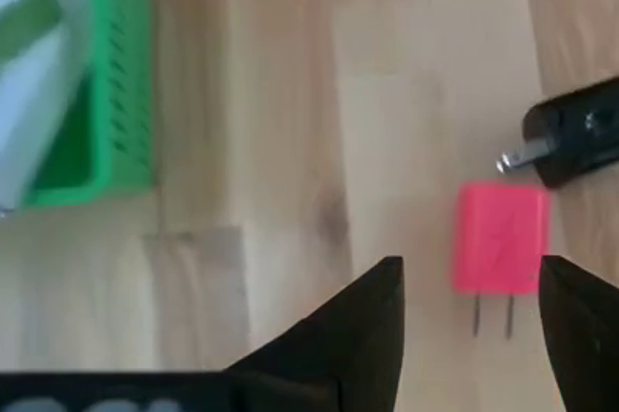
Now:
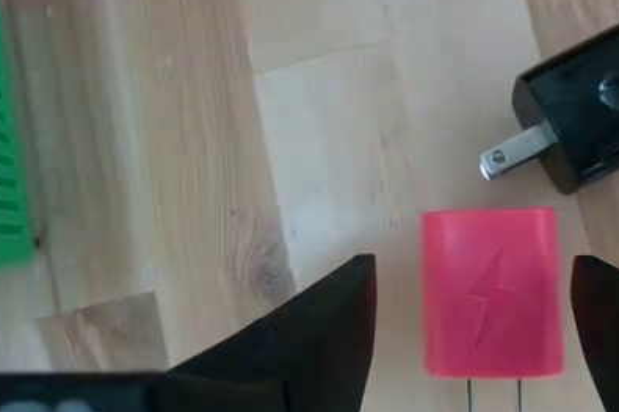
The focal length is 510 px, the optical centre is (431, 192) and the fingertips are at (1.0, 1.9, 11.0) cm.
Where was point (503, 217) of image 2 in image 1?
[516, 194]
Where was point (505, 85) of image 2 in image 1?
[518, 109]
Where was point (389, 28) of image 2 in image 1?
[439, 59]
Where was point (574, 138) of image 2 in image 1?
[566, 149]
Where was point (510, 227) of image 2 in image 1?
[520, 202]
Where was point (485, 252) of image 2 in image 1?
[501, 215]
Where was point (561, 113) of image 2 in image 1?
[559, 133]
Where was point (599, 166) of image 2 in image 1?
[579, 170]
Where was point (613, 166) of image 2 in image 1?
[583, 174]
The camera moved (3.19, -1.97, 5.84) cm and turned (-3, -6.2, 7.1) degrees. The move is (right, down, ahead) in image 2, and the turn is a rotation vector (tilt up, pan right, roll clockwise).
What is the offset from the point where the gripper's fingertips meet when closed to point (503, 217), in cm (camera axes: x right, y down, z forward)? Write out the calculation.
Same point in image 1: (516, 194)
Lens distortion: small
Corrected for the turn = (516, 194) rotated by (3, 6.2, -7.1) degrees = (572, 153)
Parallax in x = 572 − 503 = 69 px
Pixels from centre = 572 − 431 = 141 px
Depth = (focal length × move right − pixels from centre × move ahead) / parallax = (510 × 3.19 − 141 × 5.84) / 69 = (1626.9 − 823.44) / 69 = 803.46 / 69 = 11.6 cm
Right of the camera = (x − centre x) × depth / focal length = (503 − 431) × 11.6 / 510 = 1.6 cm
Down from the camera = (y − centre y) × depth / focal length = (217 − 192) × 11.6 / 510 = 0.6 cm
From the fingertips = (right, down, depth) − fingertips = (1.6, 0.6, 11.6) − (1.0, 1.9, 11.0) = (0.6, -1.3, 0.6) cm
Between the fingers? maybe
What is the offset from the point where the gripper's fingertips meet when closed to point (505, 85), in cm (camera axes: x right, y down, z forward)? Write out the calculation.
Same point in image 1: (518, 109)
Lens distortion: small
Corrected for the turn = (518, 109) rotated by (3, 6.2, -7.1) degrees = (564, 65)
Parallax in x = 564 − 505 = 59 px
Pixels from centre = 564 − 431 = 133 px
Depth = (focal length × move right − pixels from centre × move ahead) / parallax = (510 × 3.19 − 133 × 5.84) / 59 = (1626.9 − 776.72) / 59 = 850.18 / 59 = 14.4 cm
Right of the camera = (x − centre x) × depth / focal length = (505 − 431) × 14.4 / 510 = 2.1 cm
Down from the camera = (y − centre y) × depth / focal length = (85 − 192) × 14.4 / 510 = -3.0 cm
From the fingertips = (right, down, depth) − fingertips = (2.1, -3.0, 14.4) − (1.0, 1.9, 11.0) = (1.1, -4.9, 3.4) cm
Between the fingers? no
